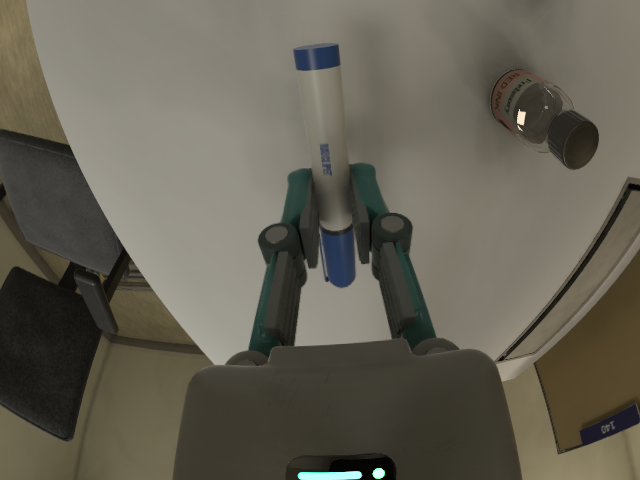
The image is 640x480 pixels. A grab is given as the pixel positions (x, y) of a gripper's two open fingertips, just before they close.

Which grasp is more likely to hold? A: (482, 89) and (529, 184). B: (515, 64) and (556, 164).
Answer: B

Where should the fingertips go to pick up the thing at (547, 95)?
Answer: [[518, 161], [567, 71]]

